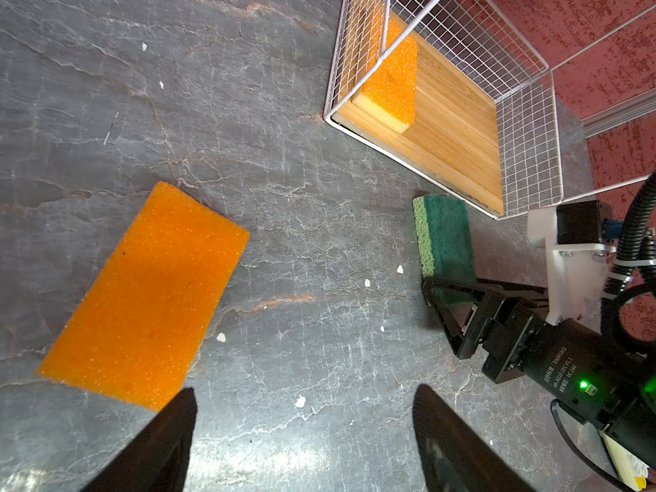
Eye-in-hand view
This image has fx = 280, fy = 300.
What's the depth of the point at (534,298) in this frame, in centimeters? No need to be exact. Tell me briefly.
The point at (534,298) appears at a camera distance of 26cm.
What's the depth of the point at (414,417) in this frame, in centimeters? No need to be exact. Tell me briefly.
The point at (414,417) appears at a camera distance of 10cm.
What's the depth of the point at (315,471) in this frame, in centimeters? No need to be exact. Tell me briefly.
The point at (315,471) appears at a camera distance of 21cm.
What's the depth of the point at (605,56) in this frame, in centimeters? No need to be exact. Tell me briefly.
The point at (605,56) appears at a camera distance of 61cm.
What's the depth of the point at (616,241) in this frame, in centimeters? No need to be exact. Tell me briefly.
The point at (616,241) appears at a camera distance of 23cm.
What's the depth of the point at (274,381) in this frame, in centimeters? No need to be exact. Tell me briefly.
The point at (274,381) appears at a camera distance of 21cm.
